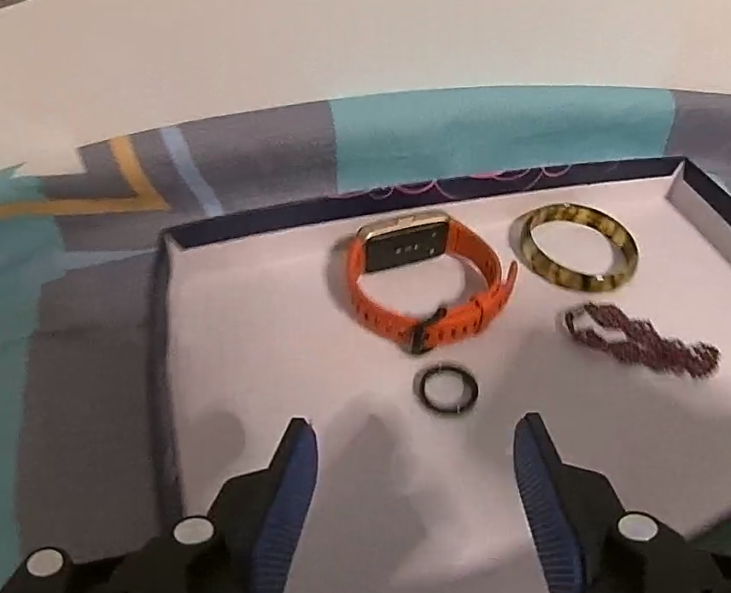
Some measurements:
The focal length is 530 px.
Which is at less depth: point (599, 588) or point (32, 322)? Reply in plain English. Of point (599, 588) and point (32, 322), nearest the camera position is point (599, 588).
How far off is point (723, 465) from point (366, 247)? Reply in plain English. The distance from point (366, 247) to point (723, 465) is 17.6 cm.
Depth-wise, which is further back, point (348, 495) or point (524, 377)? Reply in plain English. Of the two, point (348, 495) and point (524, 377), the farther is point (524, 377).
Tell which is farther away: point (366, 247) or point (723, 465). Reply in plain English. Of point (366, 247) and point (723, 465), the more remote from the camera is point (366, 247).
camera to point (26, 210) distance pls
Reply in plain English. In this image, the depth of point (26, 210) is roughly 25.1 cm.
